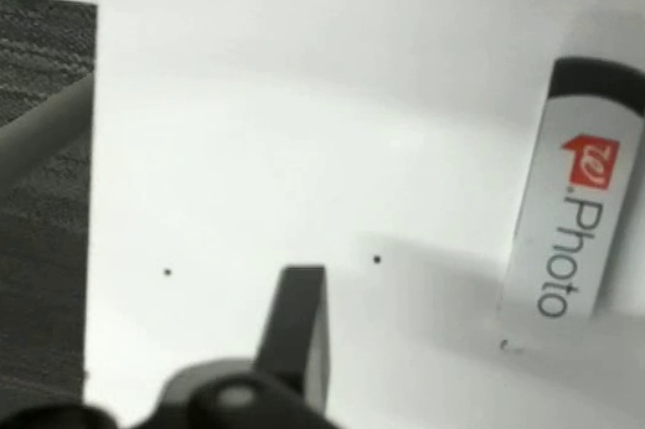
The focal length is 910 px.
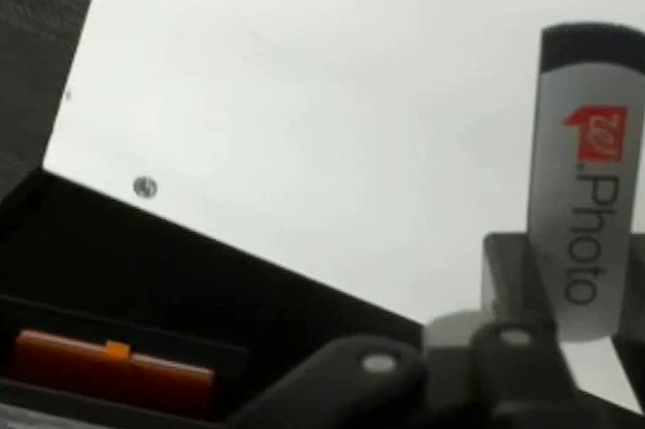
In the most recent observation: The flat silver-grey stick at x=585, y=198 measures 18 millimetres across.
